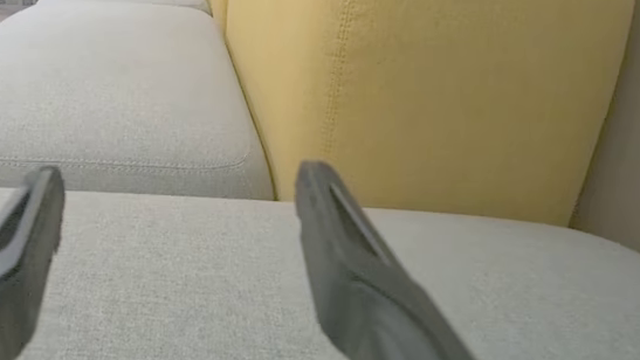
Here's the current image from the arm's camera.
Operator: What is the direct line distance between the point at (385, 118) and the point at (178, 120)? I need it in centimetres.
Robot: 25.8
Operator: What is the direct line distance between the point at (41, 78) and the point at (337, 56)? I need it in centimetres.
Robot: 43.5
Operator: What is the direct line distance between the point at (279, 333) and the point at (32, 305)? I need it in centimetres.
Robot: 26.2
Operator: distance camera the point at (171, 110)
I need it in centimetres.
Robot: 72.7
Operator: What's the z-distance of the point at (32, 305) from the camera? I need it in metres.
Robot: 0.082
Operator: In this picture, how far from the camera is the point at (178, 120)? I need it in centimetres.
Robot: 70.5
